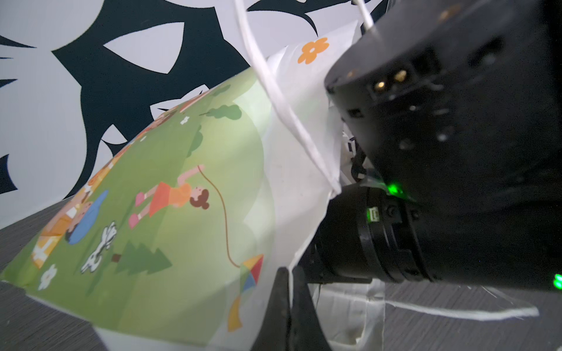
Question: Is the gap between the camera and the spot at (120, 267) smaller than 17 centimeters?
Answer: yep

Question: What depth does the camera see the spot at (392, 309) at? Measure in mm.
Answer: 203 millimeters from the camera.

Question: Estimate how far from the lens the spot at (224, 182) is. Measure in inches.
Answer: Around 4.6 inches.

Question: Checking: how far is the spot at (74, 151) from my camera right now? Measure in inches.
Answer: 12.8 inches or so.

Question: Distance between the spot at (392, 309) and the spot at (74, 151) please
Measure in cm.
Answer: Around 50.7 centimeters, point to point.

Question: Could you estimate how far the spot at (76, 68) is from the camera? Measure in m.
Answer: Depth: 0.278 meters.

